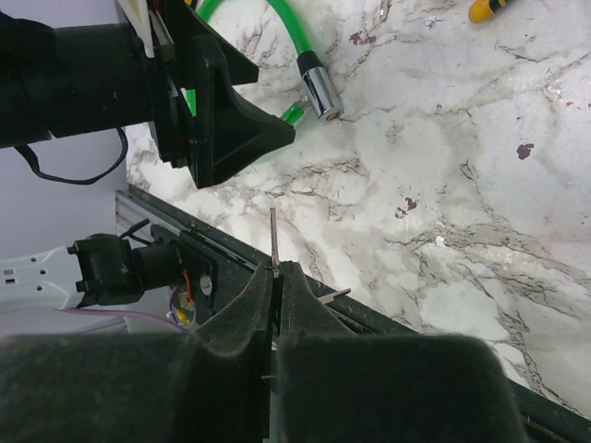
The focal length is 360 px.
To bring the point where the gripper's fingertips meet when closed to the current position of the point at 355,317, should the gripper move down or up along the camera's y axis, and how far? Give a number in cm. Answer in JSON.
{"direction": "down", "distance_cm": 6.2}

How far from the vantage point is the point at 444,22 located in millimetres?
229

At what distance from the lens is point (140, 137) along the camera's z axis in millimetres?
610

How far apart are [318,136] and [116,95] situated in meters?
0.17

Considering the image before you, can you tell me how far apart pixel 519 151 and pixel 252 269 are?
29.8cm

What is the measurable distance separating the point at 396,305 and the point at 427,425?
0.863ft

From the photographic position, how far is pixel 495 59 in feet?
0.69

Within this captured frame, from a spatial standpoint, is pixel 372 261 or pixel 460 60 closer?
pixel 460 60

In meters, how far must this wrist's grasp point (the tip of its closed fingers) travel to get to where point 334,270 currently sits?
0.18

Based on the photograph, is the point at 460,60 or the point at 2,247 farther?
the point at 2,247

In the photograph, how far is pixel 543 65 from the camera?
194mm

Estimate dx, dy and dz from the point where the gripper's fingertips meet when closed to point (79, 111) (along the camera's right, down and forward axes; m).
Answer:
(-0.112, -0.080, 0.044)

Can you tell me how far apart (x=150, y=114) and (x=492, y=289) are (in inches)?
9.34

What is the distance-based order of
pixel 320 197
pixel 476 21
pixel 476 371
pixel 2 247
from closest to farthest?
pixel 476 371
pixel 476 21
pixel 320 197
pixel 2 247

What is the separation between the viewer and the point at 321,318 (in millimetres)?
88

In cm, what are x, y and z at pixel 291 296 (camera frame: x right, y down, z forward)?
(-0.2, 2.1, 10.3)

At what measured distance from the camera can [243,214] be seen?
0.42m

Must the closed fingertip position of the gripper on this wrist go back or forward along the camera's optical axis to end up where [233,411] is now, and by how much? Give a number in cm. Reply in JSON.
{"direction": "back", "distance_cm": 9.5}

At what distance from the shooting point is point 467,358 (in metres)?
0.03

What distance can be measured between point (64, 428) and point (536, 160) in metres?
0.24

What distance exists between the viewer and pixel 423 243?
25.8 centimetres

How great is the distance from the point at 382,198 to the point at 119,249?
13.70 inches

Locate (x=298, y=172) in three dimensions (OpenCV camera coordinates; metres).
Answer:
(0.000, -0.049, 0.342)

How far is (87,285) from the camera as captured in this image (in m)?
0.42

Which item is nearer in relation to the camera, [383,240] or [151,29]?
[151,29]

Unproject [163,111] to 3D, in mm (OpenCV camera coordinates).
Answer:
(-77, -65, 206)

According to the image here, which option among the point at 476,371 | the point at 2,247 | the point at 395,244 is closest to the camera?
the point at 476,371
